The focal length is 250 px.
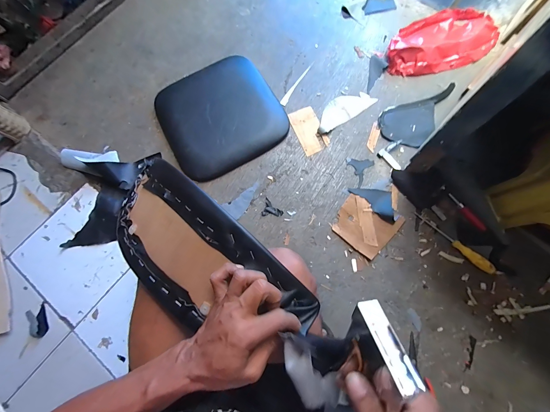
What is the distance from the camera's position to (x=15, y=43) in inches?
34.71

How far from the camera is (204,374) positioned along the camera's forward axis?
0.871ft

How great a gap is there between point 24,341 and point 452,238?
1138 millimetres

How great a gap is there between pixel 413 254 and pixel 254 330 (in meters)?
0.561

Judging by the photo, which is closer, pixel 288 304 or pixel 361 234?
pixel 288 304

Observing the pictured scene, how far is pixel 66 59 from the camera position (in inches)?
35.45

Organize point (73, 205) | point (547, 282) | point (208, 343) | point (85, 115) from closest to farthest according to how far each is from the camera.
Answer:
1. point (208, 343)
2. point (547, 282)
3. point (73, 205)
4. point (85, 115)

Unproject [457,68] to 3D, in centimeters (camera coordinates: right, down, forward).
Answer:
(58.7, -44.2, 80.1)

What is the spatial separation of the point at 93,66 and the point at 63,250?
0.659 metres

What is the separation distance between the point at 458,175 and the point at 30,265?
120.1 cm

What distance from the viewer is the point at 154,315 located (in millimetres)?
361

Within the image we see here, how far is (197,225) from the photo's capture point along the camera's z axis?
0.338 metres

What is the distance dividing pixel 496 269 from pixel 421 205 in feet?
0.752

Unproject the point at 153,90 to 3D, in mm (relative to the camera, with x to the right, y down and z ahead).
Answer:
(-410, -393, 843)

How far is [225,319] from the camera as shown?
0.273 meters

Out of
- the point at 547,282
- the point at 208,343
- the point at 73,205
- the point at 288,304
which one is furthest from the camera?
the point at 73,205

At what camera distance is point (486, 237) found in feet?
2.102

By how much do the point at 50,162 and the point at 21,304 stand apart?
1.362 ft

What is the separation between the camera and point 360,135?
2.511ft

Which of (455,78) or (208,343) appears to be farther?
(455,78)

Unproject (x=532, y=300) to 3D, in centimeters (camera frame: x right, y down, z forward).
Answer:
(63.2, 23.2, 61.2)

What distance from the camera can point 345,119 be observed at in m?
0.782
